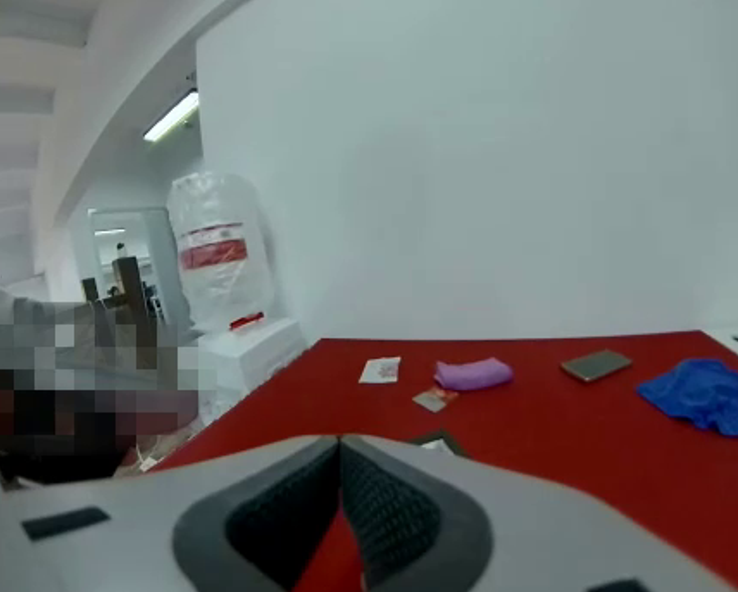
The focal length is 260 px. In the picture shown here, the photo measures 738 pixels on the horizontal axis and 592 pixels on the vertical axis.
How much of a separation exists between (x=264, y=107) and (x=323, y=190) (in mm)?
395

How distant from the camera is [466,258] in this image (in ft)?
2.179

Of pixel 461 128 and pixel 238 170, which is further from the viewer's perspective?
pixel 238 170

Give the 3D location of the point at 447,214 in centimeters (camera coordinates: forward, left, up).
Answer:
(65.7, -20.4, 20.9)

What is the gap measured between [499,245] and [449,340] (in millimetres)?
283

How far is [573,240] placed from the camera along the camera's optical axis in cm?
56.2

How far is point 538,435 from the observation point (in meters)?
0.334

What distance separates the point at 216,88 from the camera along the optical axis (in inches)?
31.24

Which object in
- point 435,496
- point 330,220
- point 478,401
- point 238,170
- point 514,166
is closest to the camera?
point 435,496

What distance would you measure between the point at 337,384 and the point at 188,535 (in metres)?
0.555

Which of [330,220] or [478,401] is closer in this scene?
[478,401]

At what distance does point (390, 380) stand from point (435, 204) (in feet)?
1.482

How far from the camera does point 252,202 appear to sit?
70.8 cm

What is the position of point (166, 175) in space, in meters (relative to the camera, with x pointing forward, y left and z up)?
(3.274, 3.200, 2.022)

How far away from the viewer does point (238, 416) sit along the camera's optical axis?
18.21 inches

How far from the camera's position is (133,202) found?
10.299 ft

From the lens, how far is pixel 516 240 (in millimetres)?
612

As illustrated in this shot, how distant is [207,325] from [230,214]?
1.035 feet

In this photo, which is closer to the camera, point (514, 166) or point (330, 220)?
point (514, 166)

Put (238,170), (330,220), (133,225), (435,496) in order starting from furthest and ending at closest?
(133,225) > (238,170) > (330,220) > (435,496)

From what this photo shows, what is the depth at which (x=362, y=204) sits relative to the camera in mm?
724

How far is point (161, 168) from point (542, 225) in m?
5.050

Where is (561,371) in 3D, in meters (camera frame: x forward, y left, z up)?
(0.477, -0.405, -0.151)
